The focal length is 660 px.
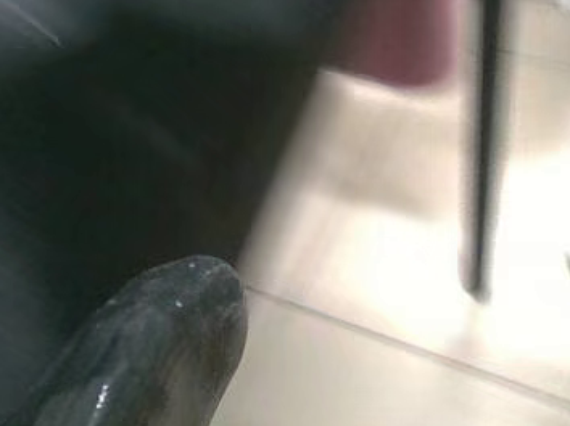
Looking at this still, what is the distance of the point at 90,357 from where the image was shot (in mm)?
69

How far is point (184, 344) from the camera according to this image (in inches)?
3.01

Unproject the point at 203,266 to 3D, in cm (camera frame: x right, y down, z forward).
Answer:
(-1.1, 0.8, 9.6)

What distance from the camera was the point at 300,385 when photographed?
32.47 inches

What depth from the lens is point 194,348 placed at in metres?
0.079

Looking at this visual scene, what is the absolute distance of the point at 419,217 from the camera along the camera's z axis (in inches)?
36.75

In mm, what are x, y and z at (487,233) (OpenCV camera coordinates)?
(239, 25, 758)

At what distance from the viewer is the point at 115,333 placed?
0.236 ft

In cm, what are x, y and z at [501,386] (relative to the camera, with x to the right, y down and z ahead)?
(26.7, 21.5, 77.7)

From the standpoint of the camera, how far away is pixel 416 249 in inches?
35.54

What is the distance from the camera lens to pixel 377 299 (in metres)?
0.870

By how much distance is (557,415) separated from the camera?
74.5 cm

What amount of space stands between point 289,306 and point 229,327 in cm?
80.2
